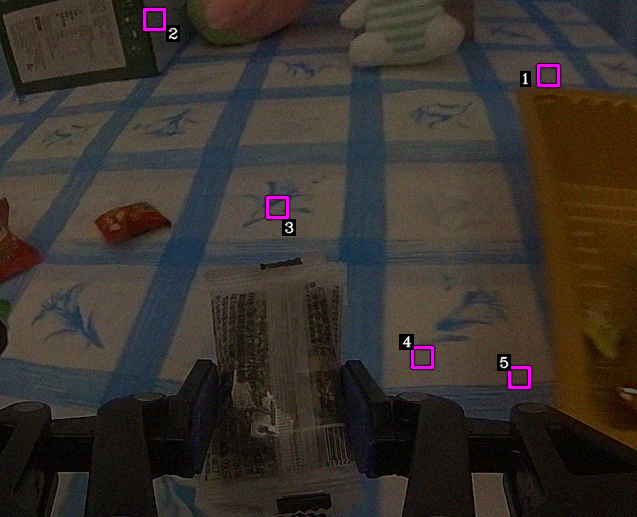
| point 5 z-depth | 26.0 cm |
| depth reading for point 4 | 27.6 cm |
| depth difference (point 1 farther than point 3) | 12.2 cm |
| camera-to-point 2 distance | 55.1 cm |
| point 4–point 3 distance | 15.6 cm |
